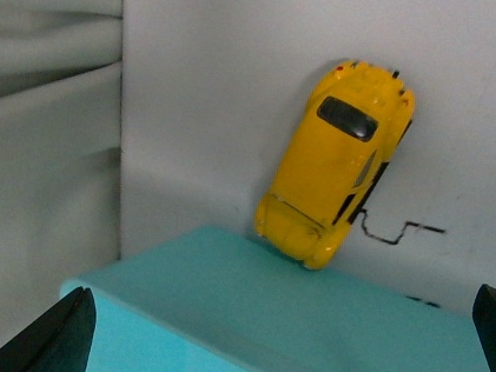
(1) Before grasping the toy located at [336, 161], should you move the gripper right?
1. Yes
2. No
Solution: 1
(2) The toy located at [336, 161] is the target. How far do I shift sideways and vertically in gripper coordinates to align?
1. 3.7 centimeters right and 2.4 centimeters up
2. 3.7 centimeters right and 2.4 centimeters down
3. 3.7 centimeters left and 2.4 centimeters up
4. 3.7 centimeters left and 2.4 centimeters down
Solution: 2
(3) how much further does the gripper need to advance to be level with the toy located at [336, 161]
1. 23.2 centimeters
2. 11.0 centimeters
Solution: 2
